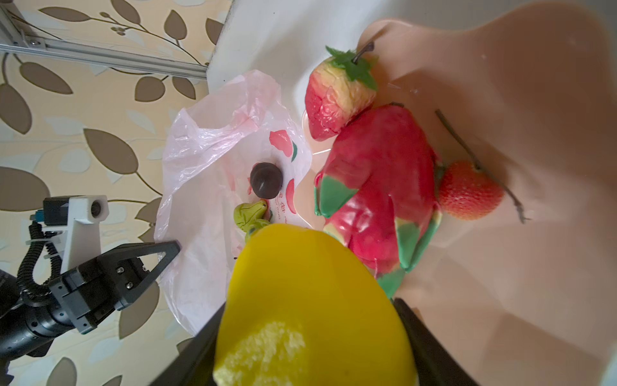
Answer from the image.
Query: Range to the smaller strawberry in inches? A rough figure will do. Reply in plain English.
Result: 6 inches.
Query: Which one's nearer, the green pear or the dark brown fruit? Reply in plain English.
Result: The dark brown fruit, it seems.
Query: Is the dark brown fruit more than 1 inch in width?
Result: Yes
